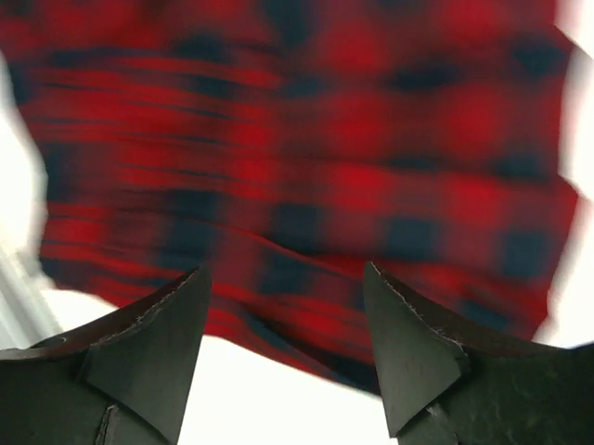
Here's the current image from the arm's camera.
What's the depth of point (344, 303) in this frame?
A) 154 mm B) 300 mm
B)
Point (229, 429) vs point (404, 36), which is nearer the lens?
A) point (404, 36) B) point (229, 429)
A)
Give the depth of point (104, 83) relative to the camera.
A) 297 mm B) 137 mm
A)
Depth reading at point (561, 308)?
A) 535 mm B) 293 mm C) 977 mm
B)
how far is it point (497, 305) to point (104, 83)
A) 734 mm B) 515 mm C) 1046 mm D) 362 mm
D)
